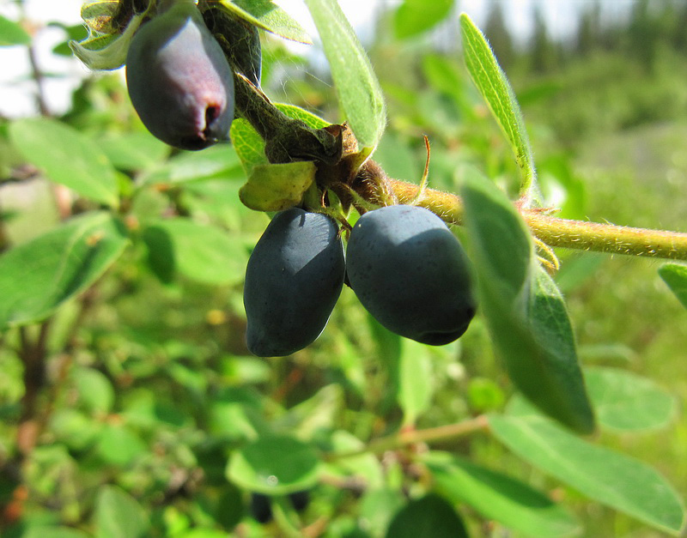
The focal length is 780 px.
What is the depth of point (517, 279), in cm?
7.3
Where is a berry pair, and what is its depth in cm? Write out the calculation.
Location: (374, 269)
Edges: (246, 284), (469, 270)
Size in the image = √((469 − 246)² + (284 − 270)²) = 223 px
True size ≈ 2.5 cm
Distance from the camera = focal length × true size / size in the image = 780 × 2.5 / 223 = 8.7 cm
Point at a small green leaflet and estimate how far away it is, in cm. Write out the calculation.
Location: (523, 308)
Edges: (469, 169), (580, 432)
Size in the image = √((580 − 469)² + (432 − 169)²) = 285 px
True size ≈ 2.7 cm
Distance from the camera = focal length × true size / size in the image = 780 × 2.7 / 285 = 7.4 cm
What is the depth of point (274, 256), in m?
0.09
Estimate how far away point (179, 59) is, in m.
0.09
